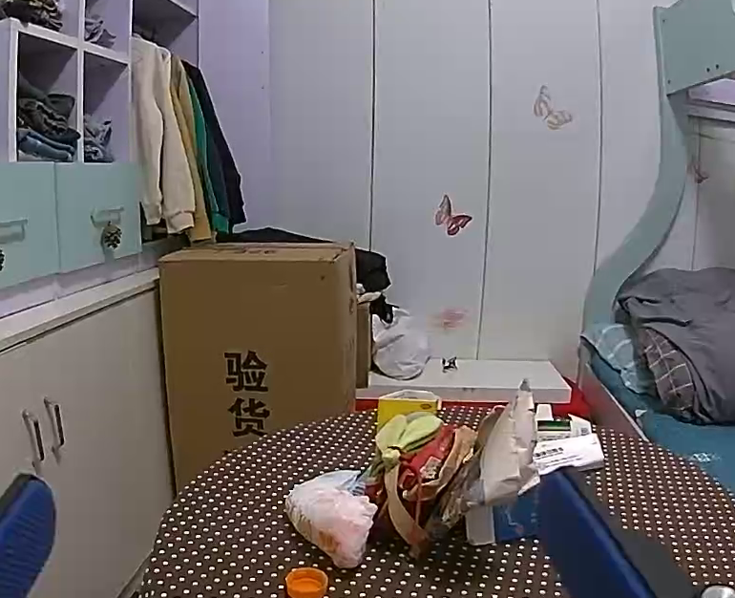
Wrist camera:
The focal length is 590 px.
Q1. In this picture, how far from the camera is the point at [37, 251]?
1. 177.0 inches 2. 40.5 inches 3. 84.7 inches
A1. 2

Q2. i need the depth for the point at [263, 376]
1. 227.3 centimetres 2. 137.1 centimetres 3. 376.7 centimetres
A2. 2

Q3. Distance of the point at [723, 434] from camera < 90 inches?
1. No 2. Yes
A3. 2

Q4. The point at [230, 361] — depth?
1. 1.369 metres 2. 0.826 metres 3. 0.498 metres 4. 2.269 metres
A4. 1

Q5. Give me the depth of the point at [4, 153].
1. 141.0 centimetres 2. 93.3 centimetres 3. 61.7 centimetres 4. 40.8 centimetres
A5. 2

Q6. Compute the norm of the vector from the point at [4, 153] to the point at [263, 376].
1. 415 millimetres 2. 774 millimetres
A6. 2

